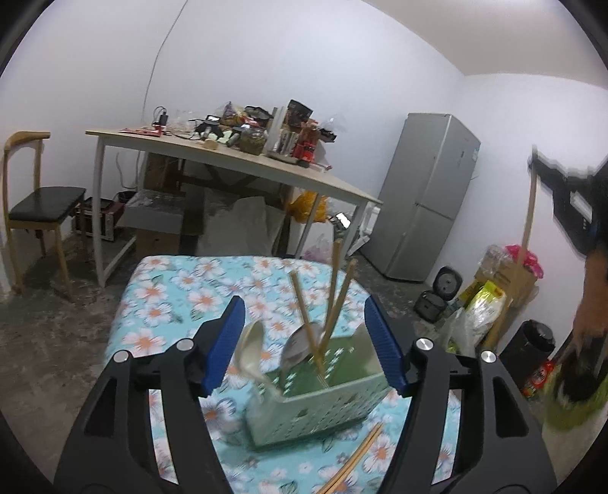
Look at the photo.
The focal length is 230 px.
Prompt: From where this photo was taken, how far away is pixel (373, 234)? Answer in m.
Response: 2.34 m, roughly.

Prompt: I need to know which is nearer the camera, pixel (353, 360) or pixel (430, 243).
Response: Pixel (353, 360) is closer.

Prompt: Tell me which of pixel (411, 255) and pixel (170, 273) sits nearer to the lens.
Response: Pixel (170, 273) is the nearer one.

Prompt: Pixel (429, 146) closer than 3 m to the lens? True or false?
Response: True

Prompt: Give me the direct distance from pixel (430, 243) to pixel (353, 360). Answer in m.
Response: Roughly 2.16 m in a straight line.

